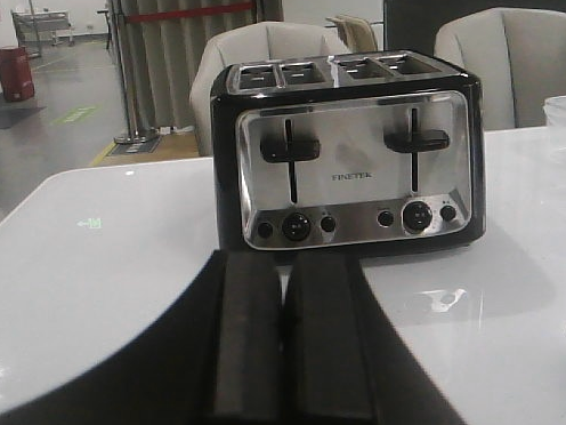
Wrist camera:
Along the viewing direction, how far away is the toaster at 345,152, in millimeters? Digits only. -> 510
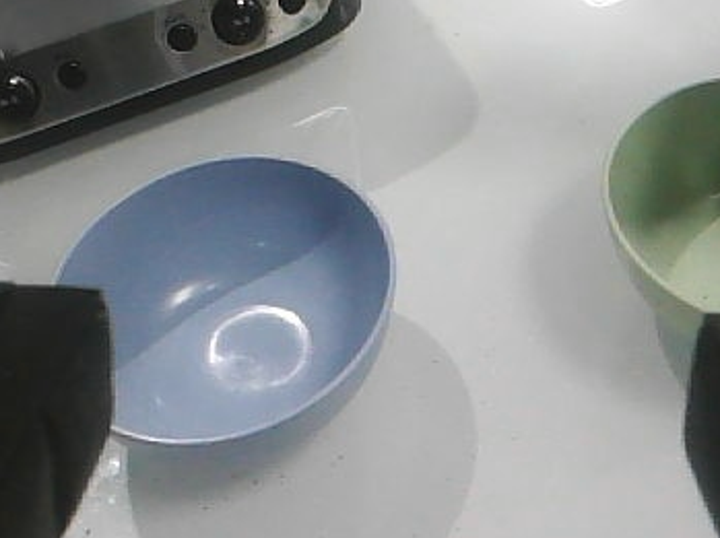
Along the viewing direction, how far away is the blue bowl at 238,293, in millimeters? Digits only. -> 451
